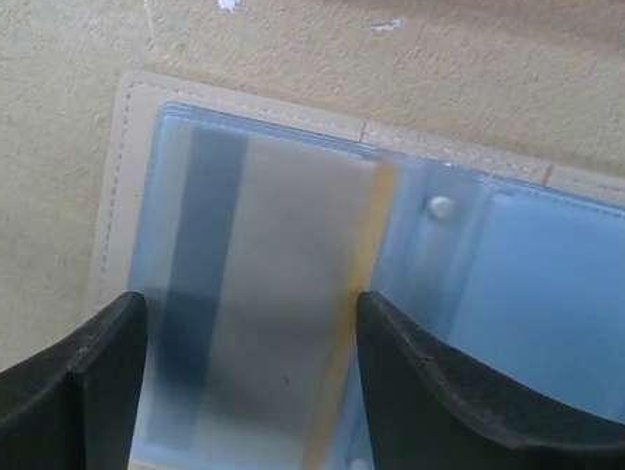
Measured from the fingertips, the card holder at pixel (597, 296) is 3.3 inches away.
